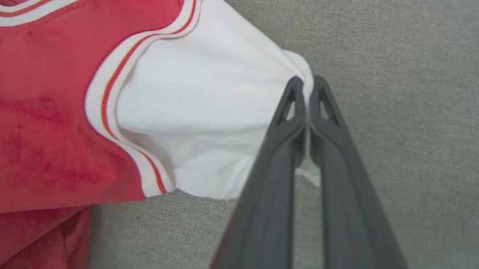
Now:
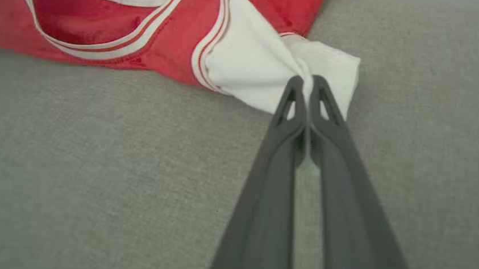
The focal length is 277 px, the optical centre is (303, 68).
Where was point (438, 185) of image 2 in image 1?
[432, 25]
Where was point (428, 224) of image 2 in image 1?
[420, 53]
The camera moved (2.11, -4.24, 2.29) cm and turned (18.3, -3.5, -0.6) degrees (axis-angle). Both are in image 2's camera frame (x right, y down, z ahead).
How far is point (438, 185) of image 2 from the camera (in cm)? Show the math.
Match in image 1: (432, 25)
Lens distortion: small
With the camera's turn undone = (432, 25) rotated by (-18.3, 3.5, 0.6) degrees = (454, 116)
Parallax in y = 116 - 185 = -69 px
Pixels from centre = 116 - 68 = 48 px
Depth = (focal length * move down - pixels from centre * move ahead) / parallax = (277 * (-4.24) - 48 * 2.29) / (-69) = (-1174.48 - 109.92) / (-69) = -1284.4 / (-69) = 18.6 cm
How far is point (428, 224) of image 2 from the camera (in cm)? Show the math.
Match in image 1: (420, 53)
Lens distortion: small
With the camera's turn undone = (420, 53) rotated by (-18.3, 3.5, 0.6) degrees = (445, 146)
Parallax in y = 146 - 224 = -78 px
Pixels from centre = 146 - 68 = 78 px
Depth = (focal length * move down - pixels from centre * move ahead) / parallax = (277 * (-4.24) - 78 * 2.29) / (-78) = (-1174.48 - 178.62) / (-78) = -1353.1 / (-78) = 17.3 cm
